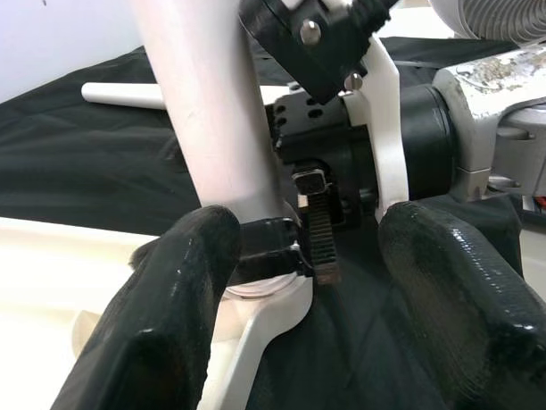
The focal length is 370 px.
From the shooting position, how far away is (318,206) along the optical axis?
0.430 feet

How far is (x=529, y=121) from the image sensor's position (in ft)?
0.376

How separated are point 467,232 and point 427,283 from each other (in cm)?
1.3

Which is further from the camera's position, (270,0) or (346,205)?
(346,205)

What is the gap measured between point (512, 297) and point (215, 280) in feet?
0.188

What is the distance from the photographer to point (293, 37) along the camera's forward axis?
99mm

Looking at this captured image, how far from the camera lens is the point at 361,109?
0.394 ft

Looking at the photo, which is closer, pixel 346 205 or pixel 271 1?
pixel 271 1

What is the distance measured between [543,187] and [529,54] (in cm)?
4.7

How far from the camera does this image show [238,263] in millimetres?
116

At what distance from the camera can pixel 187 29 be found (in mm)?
106

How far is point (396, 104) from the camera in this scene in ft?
0.374

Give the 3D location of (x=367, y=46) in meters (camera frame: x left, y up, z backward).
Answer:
(-0.027, 0.046, -0.101)

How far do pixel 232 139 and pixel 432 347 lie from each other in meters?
0.085

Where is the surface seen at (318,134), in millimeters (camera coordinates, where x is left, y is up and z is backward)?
(-16, 25, -124)

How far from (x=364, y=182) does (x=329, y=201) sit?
0.015m

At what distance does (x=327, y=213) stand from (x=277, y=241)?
0.074 ft

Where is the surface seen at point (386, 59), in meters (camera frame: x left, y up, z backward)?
(-0.035, 0.044, -0.106)

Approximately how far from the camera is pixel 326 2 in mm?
96

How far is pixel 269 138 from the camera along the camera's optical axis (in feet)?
0.445
